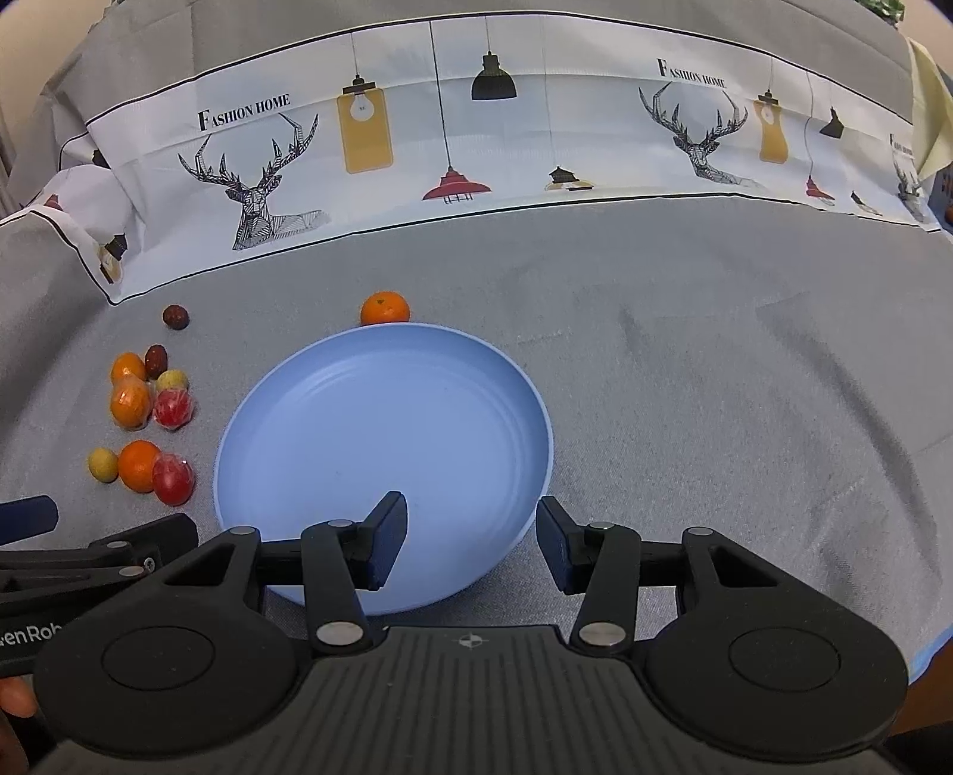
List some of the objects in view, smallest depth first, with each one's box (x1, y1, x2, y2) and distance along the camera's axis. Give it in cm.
1. orange fruit: [118, 439, 161, 494], 24.3 cm
2. yellow fruit: [87, 448, 119, 483], 24.7 cm
3. orange fruit: [110, 376, 152, 430], 27.6 cm
4. blue plate: [213, 323, 553, 615], 28.0 cm
5. yellow fruit: [156, 369, 189, 392], 30.0 cm
6. orange fruit: [110, 352, 147, 385], 30.6 cm
7. dark brown date: [144, 344, 168, 380], 32.3 cm
8. orange fruit: [360, 291, 410, 326], 32.8 cm
9. dark brown date: [163, 305, 189, 330], 36.0 cm

